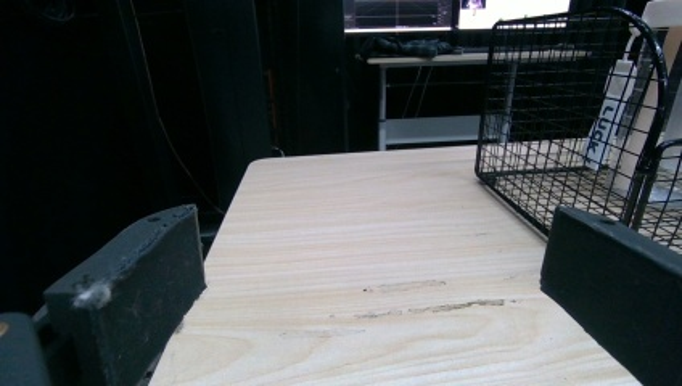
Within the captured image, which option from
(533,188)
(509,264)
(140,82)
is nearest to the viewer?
(509,264)

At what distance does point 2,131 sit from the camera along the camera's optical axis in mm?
779

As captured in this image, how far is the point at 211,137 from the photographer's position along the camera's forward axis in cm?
149.0

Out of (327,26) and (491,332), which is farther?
(327,26)

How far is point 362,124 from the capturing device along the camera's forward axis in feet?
6.61

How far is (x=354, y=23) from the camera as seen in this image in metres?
1.81

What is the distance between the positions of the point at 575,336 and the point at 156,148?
1.37m

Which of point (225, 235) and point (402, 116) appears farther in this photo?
point (402, 116)

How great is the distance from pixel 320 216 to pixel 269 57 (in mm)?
1598

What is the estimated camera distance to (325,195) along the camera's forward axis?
1.264 ft

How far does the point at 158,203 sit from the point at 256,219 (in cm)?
120.2

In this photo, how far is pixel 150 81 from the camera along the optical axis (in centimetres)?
123.8

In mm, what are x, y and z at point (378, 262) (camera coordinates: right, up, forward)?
(29, -53, 266)

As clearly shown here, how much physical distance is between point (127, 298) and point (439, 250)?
249 mm

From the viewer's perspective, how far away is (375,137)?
2.07m

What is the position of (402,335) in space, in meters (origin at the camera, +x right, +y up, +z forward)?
(0.035, -0.081, 0.199)

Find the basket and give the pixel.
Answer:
(555, 103)

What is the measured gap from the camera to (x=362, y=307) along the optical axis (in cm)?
22.1
